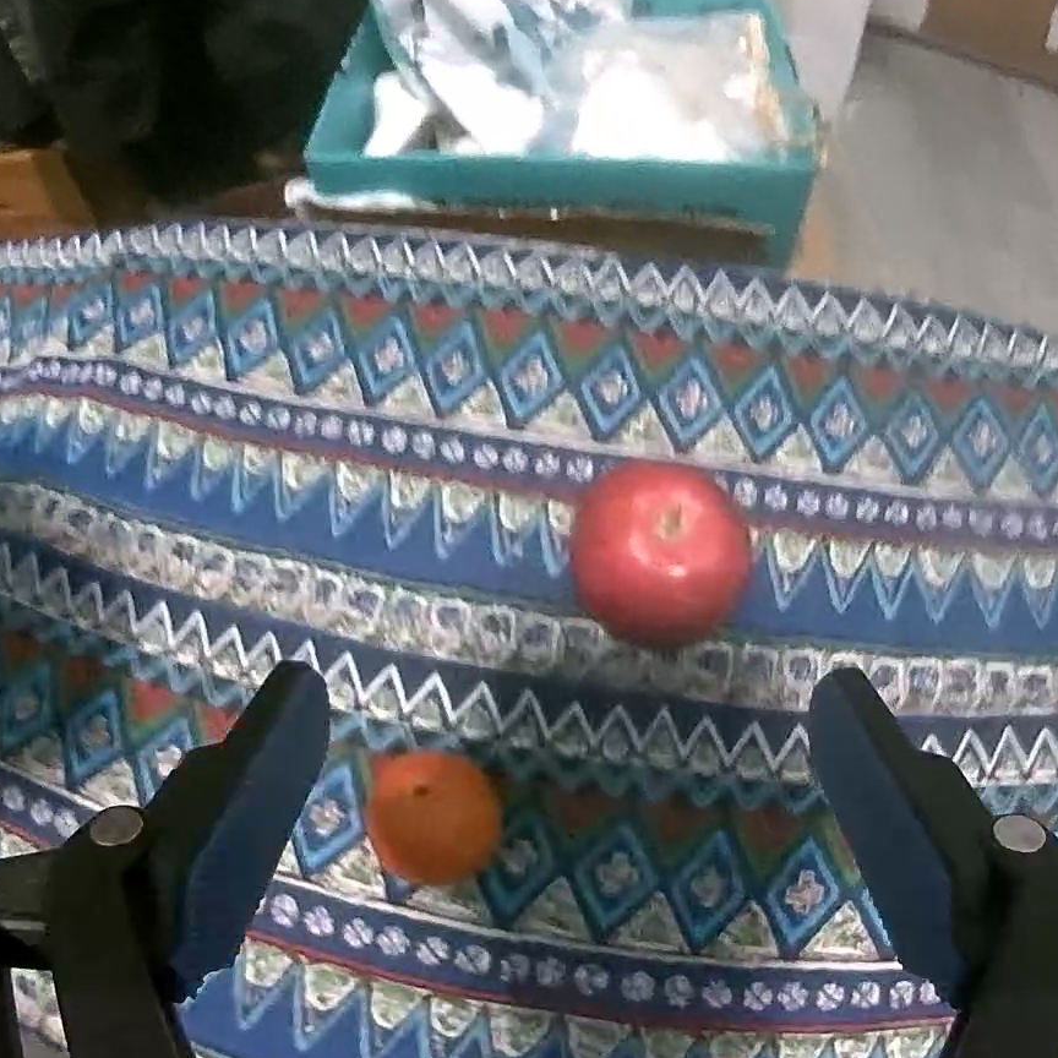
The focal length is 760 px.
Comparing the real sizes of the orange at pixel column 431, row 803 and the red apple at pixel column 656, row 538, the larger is the red apple.
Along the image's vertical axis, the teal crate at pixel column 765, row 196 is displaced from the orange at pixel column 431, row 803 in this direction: up.
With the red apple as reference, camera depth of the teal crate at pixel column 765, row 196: farther.
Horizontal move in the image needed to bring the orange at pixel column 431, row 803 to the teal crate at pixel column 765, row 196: right.
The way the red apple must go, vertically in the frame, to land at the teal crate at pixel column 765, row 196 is up.
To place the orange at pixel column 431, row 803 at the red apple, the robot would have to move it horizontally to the right in the image.
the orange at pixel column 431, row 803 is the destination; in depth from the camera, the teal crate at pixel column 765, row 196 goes closer
